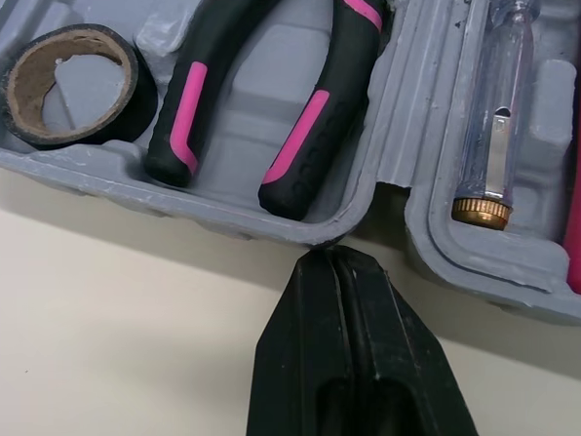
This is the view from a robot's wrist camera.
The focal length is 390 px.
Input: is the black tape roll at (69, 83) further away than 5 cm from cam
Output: yes
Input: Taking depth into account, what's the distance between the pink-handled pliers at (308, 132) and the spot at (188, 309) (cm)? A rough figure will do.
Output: 5 cm
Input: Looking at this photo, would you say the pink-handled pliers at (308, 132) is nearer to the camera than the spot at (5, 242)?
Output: yes
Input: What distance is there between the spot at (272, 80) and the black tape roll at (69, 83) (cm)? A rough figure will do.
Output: 6 cm
